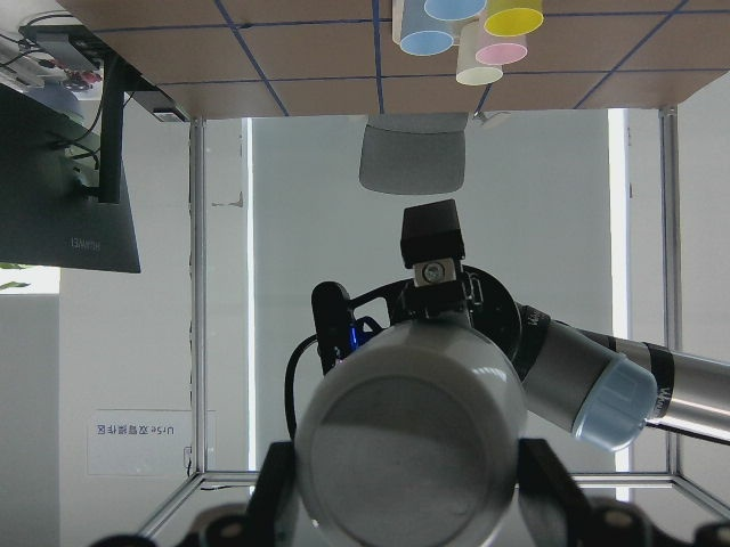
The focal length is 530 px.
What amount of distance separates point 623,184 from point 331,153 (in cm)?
132.8

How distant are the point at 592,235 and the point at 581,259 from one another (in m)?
0.120

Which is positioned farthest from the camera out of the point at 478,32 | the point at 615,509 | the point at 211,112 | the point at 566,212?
the point at 566,212

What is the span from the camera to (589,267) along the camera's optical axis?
2.397m

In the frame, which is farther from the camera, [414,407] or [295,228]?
[295,228]

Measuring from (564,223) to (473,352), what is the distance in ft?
7.916

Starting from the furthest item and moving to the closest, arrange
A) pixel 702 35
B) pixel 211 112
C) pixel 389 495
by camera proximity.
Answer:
pixel 211 112, pixel 702 35, pixel 389 495

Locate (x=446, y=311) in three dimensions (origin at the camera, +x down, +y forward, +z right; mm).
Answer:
(15, 208, 31)

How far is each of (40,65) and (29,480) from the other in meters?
2.153

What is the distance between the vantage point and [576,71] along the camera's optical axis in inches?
42.56

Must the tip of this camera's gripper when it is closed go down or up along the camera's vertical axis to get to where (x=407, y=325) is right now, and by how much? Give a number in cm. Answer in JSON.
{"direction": "up", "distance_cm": 3.8}

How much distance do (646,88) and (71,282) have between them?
7.948 ft

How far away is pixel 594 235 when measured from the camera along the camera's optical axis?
7.863ft

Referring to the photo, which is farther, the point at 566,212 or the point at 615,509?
the point at 566,212

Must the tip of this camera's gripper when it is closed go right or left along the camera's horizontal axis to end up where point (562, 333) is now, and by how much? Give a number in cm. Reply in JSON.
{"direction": "right", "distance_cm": 14.4}

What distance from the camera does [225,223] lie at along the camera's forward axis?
2.444 meters

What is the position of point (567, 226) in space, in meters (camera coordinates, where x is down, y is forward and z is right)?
(-0.215, 2.401, 0.905)

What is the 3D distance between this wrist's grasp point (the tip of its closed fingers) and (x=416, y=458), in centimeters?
2.7

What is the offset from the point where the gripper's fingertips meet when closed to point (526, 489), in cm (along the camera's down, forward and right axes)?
(0.1, -1.6, 3.1)

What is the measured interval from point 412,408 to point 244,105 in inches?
48.82

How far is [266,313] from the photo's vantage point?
8.020ft

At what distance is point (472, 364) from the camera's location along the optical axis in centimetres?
14.6

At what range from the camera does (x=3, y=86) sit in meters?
0.907

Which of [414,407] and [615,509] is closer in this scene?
[615,509]

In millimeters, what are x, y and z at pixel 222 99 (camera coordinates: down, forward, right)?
(-398, 1212, -330)

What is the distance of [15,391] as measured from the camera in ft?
8.191

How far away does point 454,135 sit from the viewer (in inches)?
80.84
